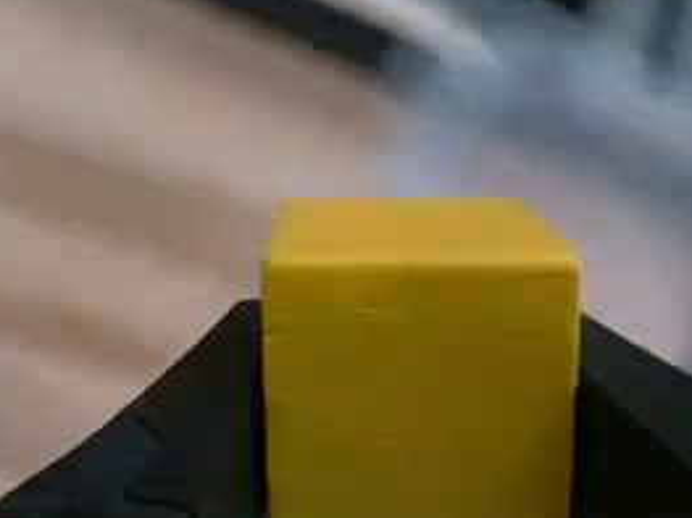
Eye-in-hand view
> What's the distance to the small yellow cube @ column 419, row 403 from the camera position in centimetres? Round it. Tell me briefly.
Depth: 8 cm.
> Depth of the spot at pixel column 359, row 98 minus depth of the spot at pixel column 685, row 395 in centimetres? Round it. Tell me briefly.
27 cm farther.
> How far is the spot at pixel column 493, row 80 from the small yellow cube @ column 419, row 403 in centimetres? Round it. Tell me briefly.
Estimated: 29 cm.
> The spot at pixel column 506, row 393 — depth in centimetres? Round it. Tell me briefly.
I'd say 8 cm.
